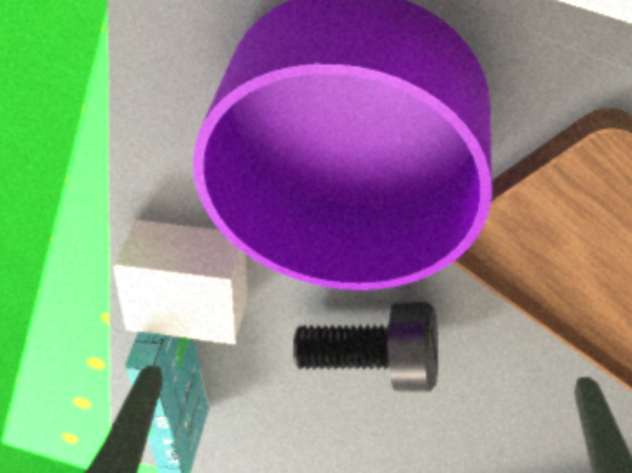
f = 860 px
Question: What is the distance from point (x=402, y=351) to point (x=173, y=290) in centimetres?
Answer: 9.8

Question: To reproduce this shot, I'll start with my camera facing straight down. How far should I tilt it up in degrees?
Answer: 46

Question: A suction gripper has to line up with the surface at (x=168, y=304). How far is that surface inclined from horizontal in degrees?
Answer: 0

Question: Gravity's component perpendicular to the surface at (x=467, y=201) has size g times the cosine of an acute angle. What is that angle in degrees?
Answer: 90

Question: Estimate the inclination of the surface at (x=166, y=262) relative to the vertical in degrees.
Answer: 1

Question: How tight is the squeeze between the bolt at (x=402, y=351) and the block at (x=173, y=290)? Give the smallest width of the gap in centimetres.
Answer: 2.5

